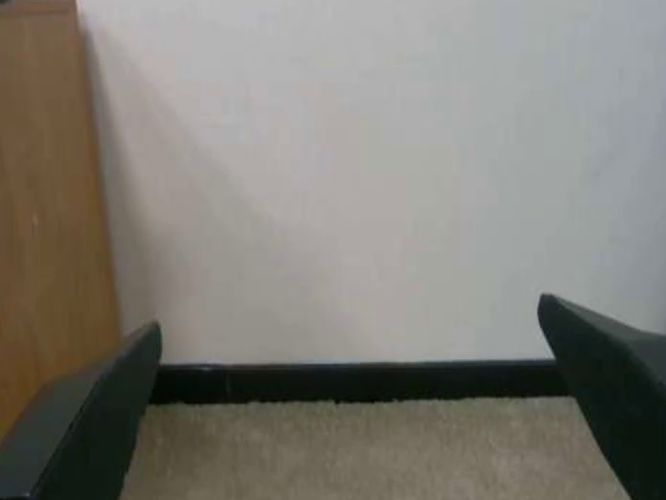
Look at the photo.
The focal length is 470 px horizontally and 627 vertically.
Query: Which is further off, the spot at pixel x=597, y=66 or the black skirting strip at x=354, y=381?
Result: black skirting strip at x=354, y=381
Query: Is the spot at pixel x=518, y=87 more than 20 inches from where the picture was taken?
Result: Yes.
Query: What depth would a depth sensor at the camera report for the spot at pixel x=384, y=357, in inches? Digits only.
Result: 28.6
